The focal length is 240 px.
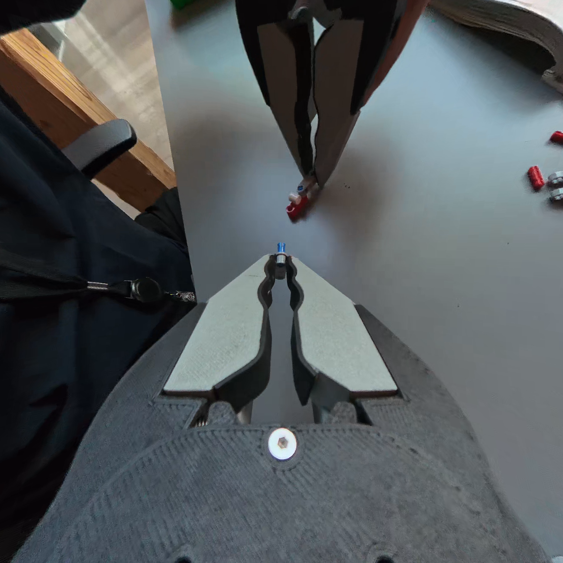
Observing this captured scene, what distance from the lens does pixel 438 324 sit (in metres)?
0.15

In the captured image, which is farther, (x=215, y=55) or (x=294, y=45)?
(x=215, y=55)

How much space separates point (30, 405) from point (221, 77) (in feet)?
1.31

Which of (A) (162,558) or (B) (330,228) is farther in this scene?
(B) (330,228)

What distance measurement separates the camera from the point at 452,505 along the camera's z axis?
0.04 m

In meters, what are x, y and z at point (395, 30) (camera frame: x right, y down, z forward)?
(0.056, -0.123, 0.116)

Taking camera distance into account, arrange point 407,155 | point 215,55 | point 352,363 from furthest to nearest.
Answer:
point 215,55
point 407,155
point 352,363

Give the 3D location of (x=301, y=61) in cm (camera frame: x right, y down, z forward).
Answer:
(1.2, -13.2, 14.1)

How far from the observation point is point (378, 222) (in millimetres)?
181

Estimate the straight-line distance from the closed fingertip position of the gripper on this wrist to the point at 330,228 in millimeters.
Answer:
63

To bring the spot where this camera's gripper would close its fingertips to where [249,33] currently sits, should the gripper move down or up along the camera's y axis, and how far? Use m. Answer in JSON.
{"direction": "up", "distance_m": 0.134}

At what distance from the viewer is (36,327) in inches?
7.46

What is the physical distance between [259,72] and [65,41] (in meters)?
4.54

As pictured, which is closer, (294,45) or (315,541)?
(315,541)

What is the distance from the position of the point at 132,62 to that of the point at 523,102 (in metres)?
2.94

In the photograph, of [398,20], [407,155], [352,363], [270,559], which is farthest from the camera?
[407,155]

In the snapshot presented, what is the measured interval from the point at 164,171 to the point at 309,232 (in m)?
1.11

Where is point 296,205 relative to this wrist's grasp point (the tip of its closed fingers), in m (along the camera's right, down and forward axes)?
(0.013, -0.051, 0.049)

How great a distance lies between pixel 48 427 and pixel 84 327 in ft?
0.26

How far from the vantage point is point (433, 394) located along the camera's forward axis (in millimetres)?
63

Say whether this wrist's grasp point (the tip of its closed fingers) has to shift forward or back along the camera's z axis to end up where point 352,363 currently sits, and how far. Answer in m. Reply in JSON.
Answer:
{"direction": "back", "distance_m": 0.081}

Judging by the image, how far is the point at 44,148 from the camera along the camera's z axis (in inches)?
8.82

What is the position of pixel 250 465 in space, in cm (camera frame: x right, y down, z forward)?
(-0.6, 3.6, 4.6)

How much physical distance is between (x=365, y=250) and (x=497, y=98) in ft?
0.51

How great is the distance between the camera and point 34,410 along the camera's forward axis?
0.18m

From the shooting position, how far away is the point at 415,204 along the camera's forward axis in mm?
176

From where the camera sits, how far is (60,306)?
0.668 feet
